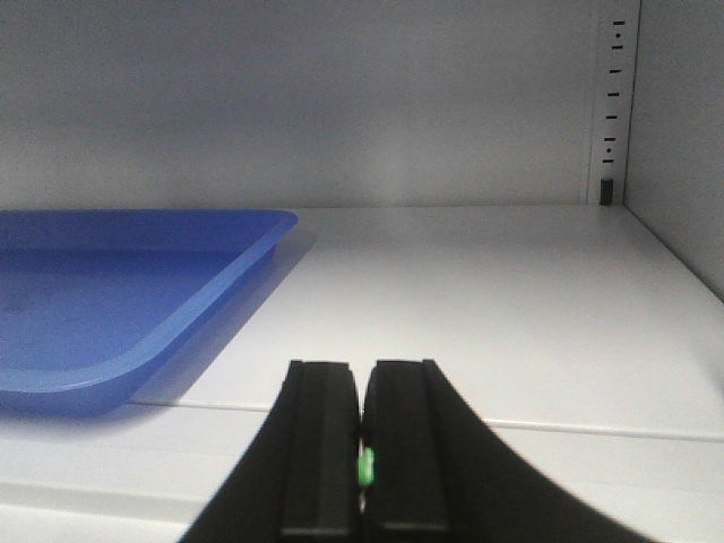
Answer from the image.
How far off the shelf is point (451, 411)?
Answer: About 0.086 m
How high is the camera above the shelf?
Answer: About 0.144 m
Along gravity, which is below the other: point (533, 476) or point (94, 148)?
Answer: Point (94, 148)
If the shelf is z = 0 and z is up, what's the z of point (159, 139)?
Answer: About 0.071 m
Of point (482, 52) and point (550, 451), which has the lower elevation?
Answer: Point (550, 451)
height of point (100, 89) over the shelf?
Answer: About 0.125 m
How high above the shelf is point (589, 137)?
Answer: About 0.064 m
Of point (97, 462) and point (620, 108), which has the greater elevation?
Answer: Point (620, 108)
